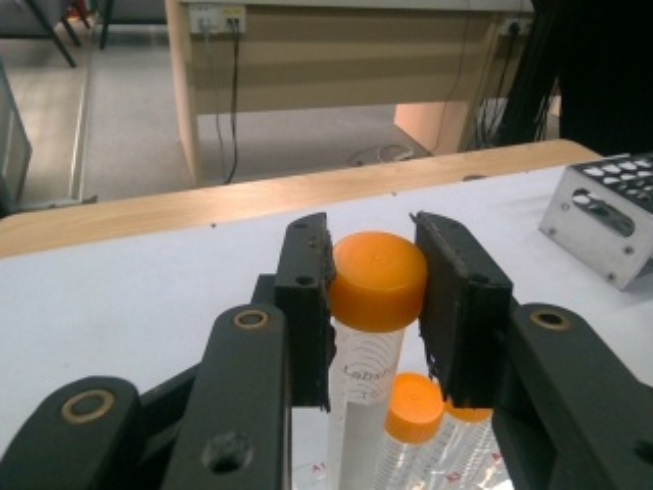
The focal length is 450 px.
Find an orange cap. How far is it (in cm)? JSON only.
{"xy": [378, 284], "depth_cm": 9.6}
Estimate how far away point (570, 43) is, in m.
1.40
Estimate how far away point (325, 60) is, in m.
1.54
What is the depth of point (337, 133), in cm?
229.0
